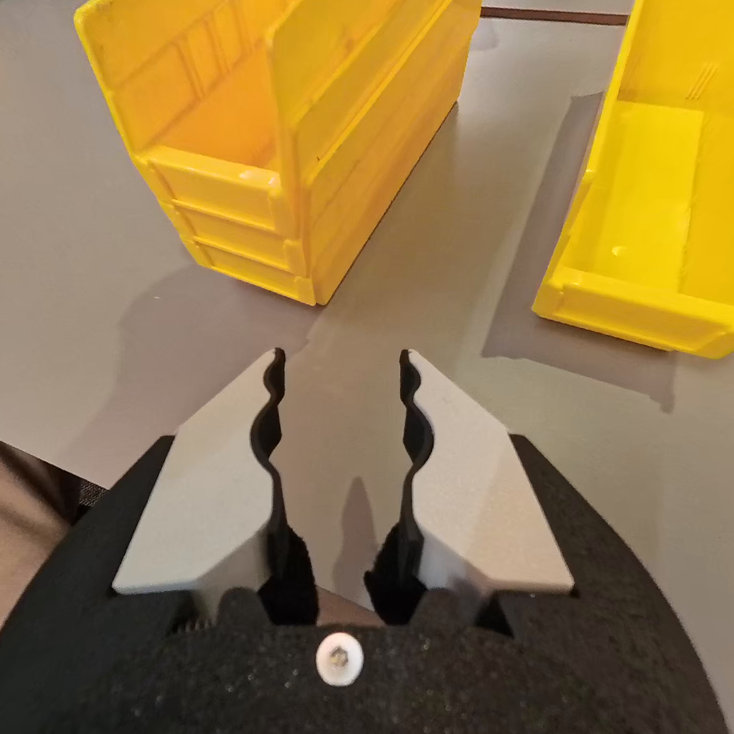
What is the direct line distance between the point at [364, 605] and the point at [206, 353] (cm)?
approx. 18.8 centimetres

what is distance of the point at [356, 577] to the camera
(Unit: cm)
approx. 19.4 centimetres

Looking at this photo, what's the depth of the point at [605, 532] (cm)?
approx. 7.0 centimetres

I want to know how far the point at [364, 605] is from the camera. (Unit: cm)
approx. 18.8 centimetres

